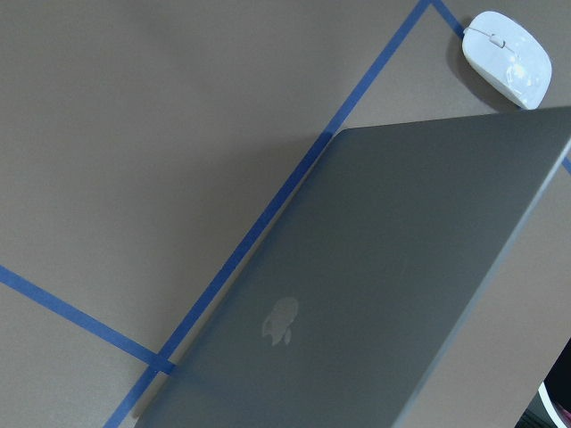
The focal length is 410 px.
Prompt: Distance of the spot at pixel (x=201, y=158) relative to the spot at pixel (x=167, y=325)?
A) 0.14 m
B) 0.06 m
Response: A) 0.14 m

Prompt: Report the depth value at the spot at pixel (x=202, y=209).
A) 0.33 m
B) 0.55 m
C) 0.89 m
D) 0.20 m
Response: A) 0.33 m

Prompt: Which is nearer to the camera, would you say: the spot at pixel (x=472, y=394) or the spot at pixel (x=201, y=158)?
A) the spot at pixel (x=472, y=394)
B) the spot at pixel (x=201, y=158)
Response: B) the spot at pixel (x=201, y=158)

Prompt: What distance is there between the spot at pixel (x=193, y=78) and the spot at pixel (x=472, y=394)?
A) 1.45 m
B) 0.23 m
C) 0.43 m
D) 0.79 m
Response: C) 0.43 m

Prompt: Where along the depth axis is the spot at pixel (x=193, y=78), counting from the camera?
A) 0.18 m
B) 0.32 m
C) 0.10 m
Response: B) 0.32 m

